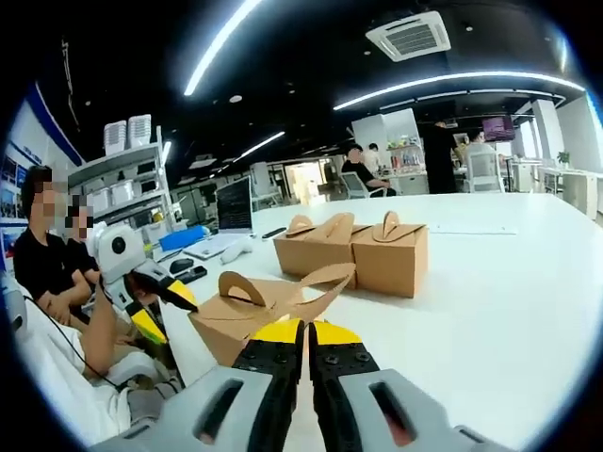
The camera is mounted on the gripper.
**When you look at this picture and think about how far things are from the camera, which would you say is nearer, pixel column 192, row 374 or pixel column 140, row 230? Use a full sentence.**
Of pixel column 192, row 374 and pixel column 140, row 230, the shallower in depth is pixel column 192, row 374.

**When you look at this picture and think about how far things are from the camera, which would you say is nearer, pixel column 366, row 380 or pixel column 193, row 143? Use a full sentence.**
Of pixel column 366, row 380 and pixel column 193, row 143, the shallower in depth is pixel column 366, row 380.

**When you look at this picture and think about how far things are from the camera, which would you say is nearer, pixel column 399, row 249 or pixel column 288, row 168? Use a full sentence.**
Of pixel column 399, row 249 and pixel column 288, row 168, the shallower in depth is pixel column 399, row 249.

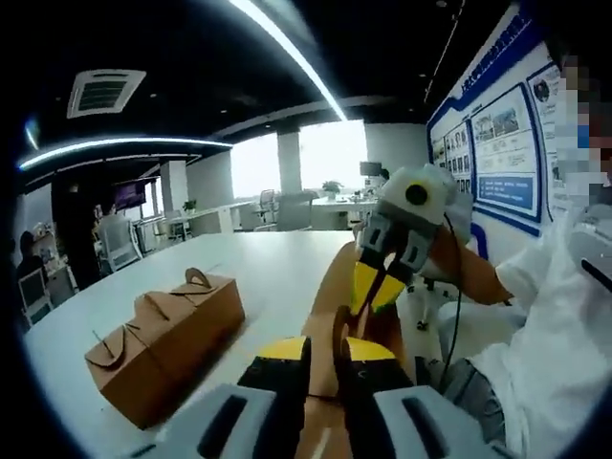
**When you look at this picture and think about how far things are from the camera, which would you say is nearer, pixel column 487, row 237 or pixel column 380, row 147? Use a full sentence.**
Of pixel column 487, row 237 and pixel column 380, row 147, the shallower in depth is pixel column 487, row 237.

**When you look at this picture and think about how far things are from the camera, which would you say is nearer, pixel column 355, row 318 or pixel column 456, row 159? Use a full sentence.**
Of pixel column 355, row 318 and pixel column 456, row 159, the shallower in depth is pixel column 355, row 318.

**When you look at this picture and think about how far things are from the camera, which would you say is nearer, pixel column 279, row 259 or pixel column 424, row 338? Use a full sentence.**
Of pixel column 279, row 259 and pixel column 424, row 338, the shallower in depth is pixel column 279, row 259.

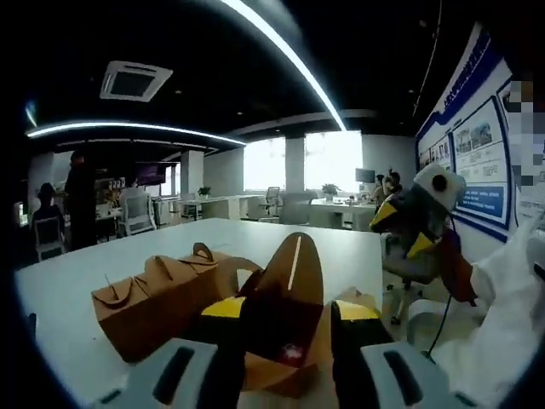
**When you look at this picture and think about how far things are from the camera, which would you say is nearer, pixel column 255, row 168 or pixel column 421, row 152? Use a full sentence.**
Of pixel column 255, row 168 and pixel column 421, row 152, the shallower in depth is pixel column 421, row 152.

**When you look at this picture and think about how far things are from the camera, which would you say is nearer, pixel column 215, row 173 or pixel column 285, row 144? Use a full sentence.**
Of pixel column 215, row 173 and pixel column 285, row 144, the shallower in depth is pixel column 285, row 144.

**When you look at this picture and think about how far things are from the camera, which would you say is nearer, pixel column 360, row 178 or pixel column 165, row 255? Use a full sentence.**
Of pixel column 360, row 178 and pixel column 165, row 255, the shallower in depth is pixel column 165, row 255.

